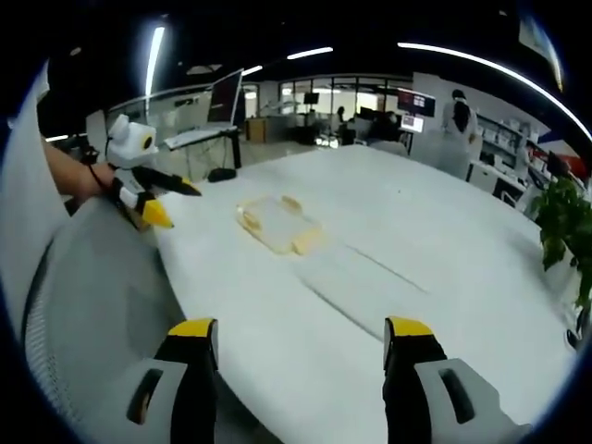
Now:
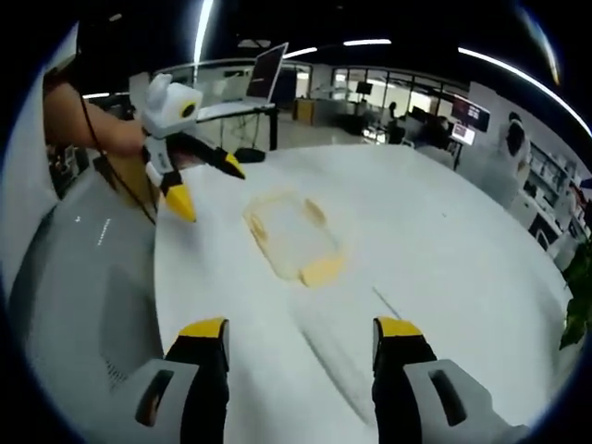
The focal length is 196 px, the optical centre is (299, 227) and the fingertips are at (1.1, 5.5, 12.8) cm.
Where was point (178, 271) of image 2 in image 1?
[189, 268]
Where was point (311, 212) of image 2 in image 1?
[287, 204]
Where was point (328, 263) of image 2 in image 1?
[312, 237]
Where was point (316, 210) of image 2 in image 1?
[292, 201]
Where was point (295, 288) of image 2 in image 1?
[291, 258]
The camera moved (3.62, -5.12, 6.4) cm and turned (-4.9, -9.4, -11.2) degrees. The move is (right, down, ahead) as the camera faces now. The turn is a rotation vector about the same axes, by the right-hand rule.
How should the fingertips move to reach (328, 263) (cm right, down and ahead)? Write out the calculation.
In image 1: (312, 237)
Lens distortion: small
Corrected for the turn = (312, 237) rotated by (4.9, 9.4, 11.2) degrees = (344, 226)
Shift in y = 226 - 263 = -37 px
Pixels from centre = 226 - 227 = -1 px
Depth = (focal length * move down - pixels from centre * move ahead) / shift = (196 * (-5.12) - (-1) * 6.4) / (-37) = (-1003.52 - (-6.4)) / (-37) = -997.12 / (-37) = 26.9 cm
Right of the camera ~ 4.0 cm
Down from the camera ~ 5.1 cm
From the fingertips = (right, down, depth) - fingertips = (4.0, 5.1, 26.9) - (1.1, 5.5, 12.8) = (2.9, -0.4, 14.1) cm
Between the fingers? no
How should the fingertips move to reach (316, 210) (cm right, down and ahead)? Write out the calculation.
In image 1: (292, 201)
Lens distortion: small
Corrected for the turn = (292, 201) rotated by (4.9, 9.4, 11.2) degrees = (331, 186)
Shift in y = 186 - 210 = -24 px
Pixels from centre = 186 - 227 = -41 px
Depth = (focal length * move down - pixels from centre * move ahead) / shift = (196 * (-5.12) - (-41) * 6.4) / (-24) = (-1003.52 - (-262.4)) / (-24) = -741.12 / (-24) = 30.9 cm
Right of the camera = (x - centre x) * depth / focal length = (316 - 299) * 30.9 / 196 = 2.7 cm
Down from the camera = (y - centre y) * depth / focal length = (210 - 227) * 30.9 / 196 = -2.7 cm
From the fingertips = (right, down, depth) - fingertips = (2.7, -2.7, 30.9) - (1.1, 5.5, 12.8) = (1.6, -8.2, 18.1) cm
Between the fingers? no
